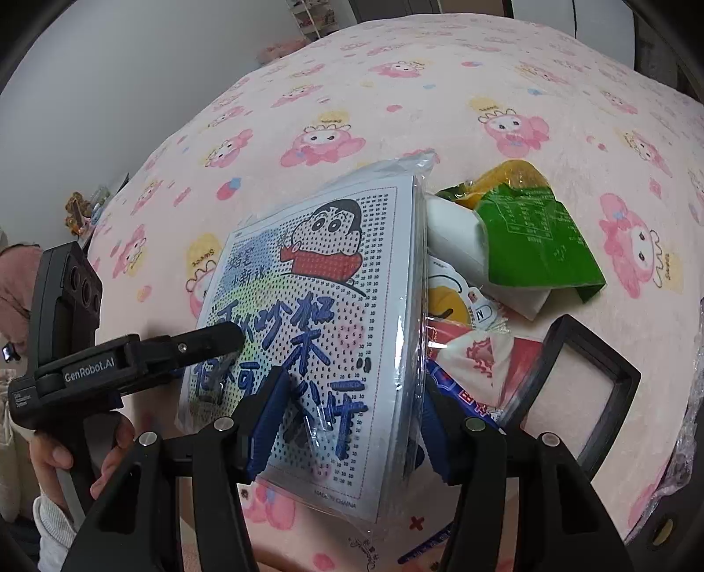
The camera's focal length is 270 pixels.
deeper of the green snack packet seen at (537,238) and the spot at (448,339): The spot at (448,339).
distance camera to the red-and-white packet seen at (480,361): 129 mm.
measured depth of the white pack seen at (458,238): 136 mm.
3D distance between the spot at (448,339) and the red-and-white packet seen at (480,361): 22 mm.
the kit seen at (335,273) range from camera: 137 mm.
